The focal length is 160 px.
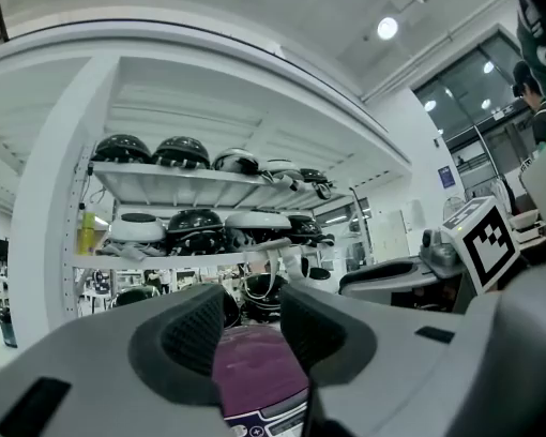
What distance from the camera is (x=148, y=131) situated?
4.568 feet

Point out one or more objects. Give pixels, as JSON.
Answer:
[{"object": "rack", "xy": [188, 180]}, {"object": "cooker", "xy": [257, 372]}]

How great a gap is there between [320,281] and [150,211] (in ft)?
4.40

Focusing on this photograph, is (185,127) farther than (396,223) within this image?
No

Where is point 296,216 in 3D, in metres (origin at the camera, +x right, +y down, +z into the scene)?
(0.163, -0.011, 1.146)

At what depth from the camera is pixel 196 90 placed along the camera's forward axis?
0.92m

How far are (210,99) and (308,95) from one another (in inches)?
38.92

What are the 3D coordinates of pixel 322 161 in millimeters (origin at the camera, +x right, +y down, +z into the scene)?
(953, -1062, 2905)

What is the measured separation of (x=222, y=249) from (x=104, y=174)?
0.67 meters

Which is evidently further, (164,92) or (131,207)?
(164,92)

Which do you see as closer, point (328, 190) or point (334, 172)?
point (328, 190)

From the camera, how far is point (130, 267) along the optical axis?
479 mm

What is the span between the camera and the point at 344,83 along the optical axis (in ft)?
10.99

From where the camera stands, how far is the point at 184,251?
2.078 ft

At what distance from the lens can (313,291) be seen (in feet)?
0.34

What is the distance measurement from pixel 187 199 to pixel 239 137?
1.26 metres

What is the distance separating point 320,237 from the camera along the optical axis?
103.2cm

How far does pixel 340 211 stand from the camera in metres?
5.54
